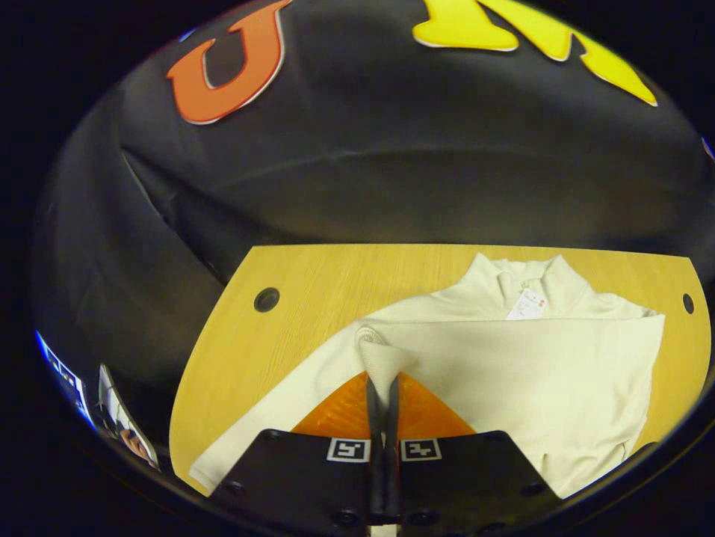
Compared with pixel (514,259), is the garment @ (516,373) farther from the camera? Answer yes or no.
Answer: No
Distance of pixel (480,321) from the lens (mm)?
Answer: 262 mm
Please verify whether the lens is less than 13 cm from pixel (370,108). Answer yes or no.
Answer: No
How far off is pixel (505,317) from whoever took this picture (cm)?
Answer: 25.7 cm
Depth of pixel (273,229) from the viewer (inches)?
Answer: 18.8 in
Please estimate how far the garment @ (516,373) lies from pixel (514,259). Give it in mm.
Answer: 214 mm
